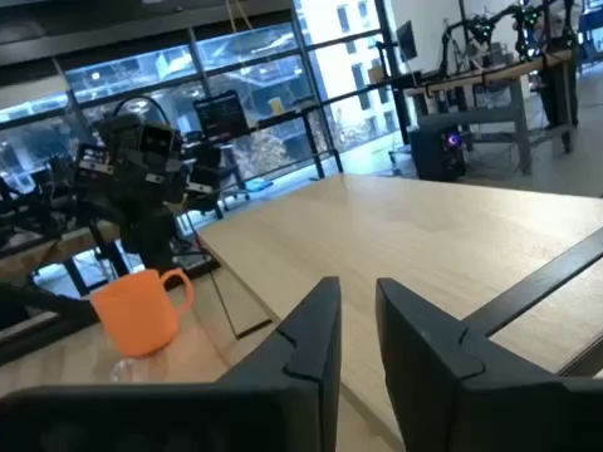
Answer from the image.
Q: What's the depth to the surface at (210, 32) in cm? Just the number.
A: 508
Q: Figure out whether the orange mug @ (143, 309) or the surface at (383, 33) is nearer the camera.
A: orange mug @ (143, 309)
Q: How far would I have to move to get from the orange mug @ (143, 309) to the surface at (98, 230) in a straight line in cm? Just the number.
A: 125
Q: Compare the depth of the surface at (167, 234) and the surface at (407, 106); which is closer to the camera?
A: surface at (167, 234)
Q: Figure out whether the surface at (401, 323) or the surface at (98, 230) is nearer the camera.
A: surface at (401, 323)
Q: Kindly provide the distance between the surface at (407, 106) and the surface at (314, 25). (Unit: cm) Just the number.
A: 152
Q: Please report the distance between the lens and the surface at (314, 25). (Unit: cm) Just the number.
A: 495
